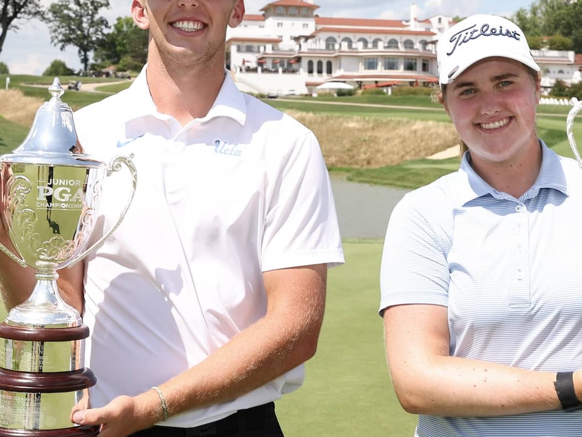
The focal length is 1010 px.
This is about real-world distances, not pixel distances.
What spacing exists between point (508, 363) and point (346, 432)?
2795 mm

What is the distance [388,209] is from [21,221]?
1924 centimetres

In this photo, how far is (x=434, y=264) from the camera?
2.19 m

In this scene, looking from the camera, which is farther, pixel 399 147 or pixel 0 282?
pixel 399 147

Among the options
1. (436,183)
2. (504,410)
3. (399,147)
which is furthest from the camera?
(399,147)

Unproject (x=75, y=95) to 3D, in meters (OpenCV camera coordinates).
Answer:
(-10.42, -5.99, 49.55)

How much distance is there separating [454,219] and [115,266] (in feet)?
2.58

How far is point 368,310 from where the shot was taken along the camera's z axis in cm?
767

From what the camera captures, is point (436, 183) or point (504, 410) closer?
point (504, 410)

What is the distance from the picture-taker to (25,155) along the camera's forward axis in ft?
6.91

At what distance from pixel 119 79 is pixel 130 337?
238ft

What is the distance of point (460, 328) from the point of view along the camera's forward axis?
2161mm

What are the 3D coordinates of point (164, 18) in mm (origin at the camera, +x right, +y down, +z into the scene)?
(-299, -474, 2406)

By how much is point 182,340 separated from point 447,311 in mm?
606

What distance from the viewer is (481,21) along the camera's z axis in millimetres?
2199

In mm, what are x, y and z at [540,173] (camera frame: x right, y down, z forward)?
(558, -101, 2235)

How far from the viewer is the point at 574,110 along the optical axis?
2192 millimetres

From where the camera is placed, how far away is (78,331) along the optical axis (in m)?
2.09

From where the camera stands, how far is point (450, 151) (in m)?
35.2

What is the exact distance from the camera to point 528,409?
202cm

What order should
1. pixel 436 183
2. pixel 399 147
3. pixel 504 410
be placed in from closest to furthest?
pixel 504 410 < pixel 436 183 < pixel 399 147

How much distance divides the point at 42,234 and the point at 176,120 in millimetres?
454
